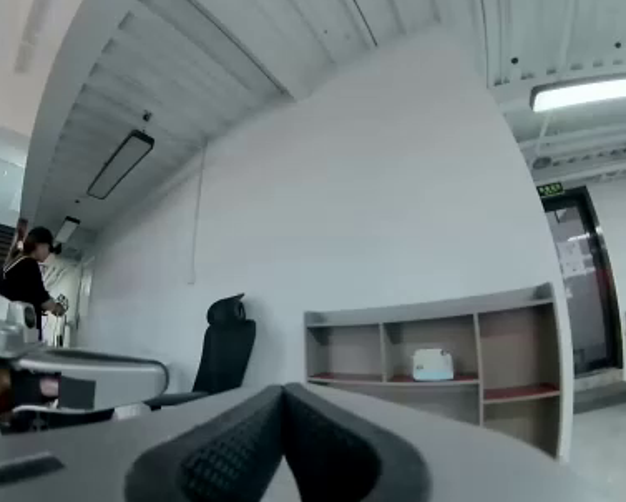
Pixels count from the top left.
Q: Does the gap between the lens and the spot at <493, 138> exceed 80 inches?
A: no
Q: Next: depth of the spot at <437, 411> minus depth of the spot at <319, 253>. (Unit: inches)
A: -16.3
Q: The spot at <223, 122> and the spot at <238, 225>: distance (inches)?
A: 40.6
